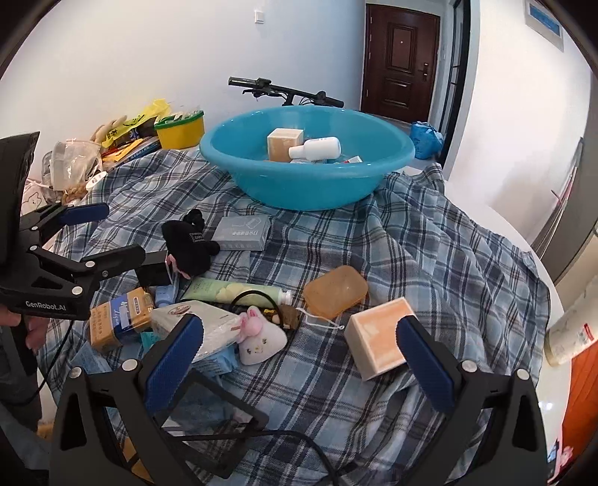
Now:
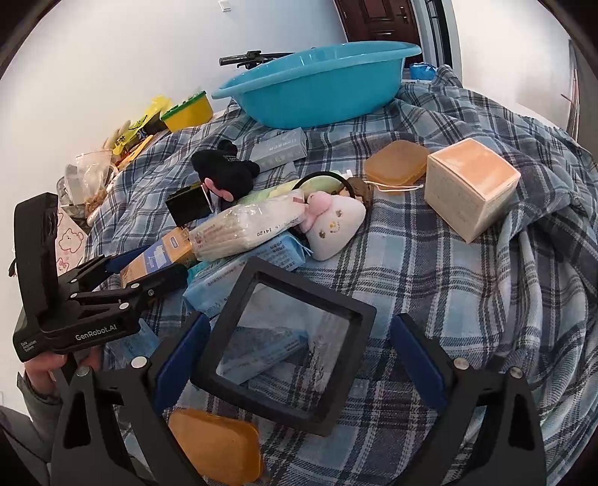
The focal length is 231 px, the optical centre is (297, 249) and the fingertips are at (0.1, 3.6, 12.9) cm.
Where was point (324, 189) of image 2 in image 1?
[262, 306]
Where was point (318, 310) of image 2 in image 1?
[232, 406]
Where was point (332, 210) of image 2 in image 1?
[260, 337]
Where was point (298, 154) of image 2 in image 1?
[256, 247]
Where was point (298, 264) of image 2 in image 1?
[225, 372]
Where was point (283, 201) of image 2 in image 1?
[223, 330]
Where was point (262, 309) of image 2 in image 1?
[196, 395]
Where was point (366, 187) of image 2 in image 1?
[295, 316]
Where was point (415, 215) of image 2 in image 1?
[330, 345]
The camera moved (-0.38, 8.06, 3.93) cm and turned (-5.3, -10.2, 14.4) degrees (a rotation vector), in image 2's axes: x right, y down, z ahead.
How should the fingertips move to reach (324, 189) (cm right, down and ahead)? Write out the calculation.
Match in image 1: (262, 306)
Lens distortion: small
With the camera's turn undone = (262, 306) rotated by (5.3, 10.2, -14.4) degrees = (315, 285)
Disparity in y = 285 - 189 = 96 px
Pixels from centre = 285 - 249 = 36 px
Depth = (focal length * move down - pixels from centre * move ahead) / disparity = (231 * 8.06 - 36 * 3.93) / 96 = (1861.86 - 141.48) / 96 = 1720.38 / 96 = 17.9 cm
Right of the camera ~ 2.2 cm
Down from the camera ~ -4.8 cm
Offset = (right, down, depth) - fingertips = (2.2, -4.8, 17.9) - (0.1, 3.6, 12.9) = (2.1, -8.4, 5.0) cm
Between the fingers? no
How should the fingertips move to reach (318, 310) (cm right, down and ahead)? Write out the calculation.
Match in image 1: (232, 406)
Lens distortion: too large to triangulate
Estimated depth ~ 12.0 cm
Right of the camera = (x - centre x) * depth / focal length = (318 - 297) * 12.0 / 231 = 1.1 cm
Down from the camera = (y - centre y) * depth / focal length = (310 - 249) * 12.0 / 231 = 3.2 cm
Offset = (right, down, depth) - fingertips = (1.1, 3.2, 12.0) - (0.1, 3.6, 12.9) = (1.0, -0.4, -0.9) cm
Between the fingers? yes
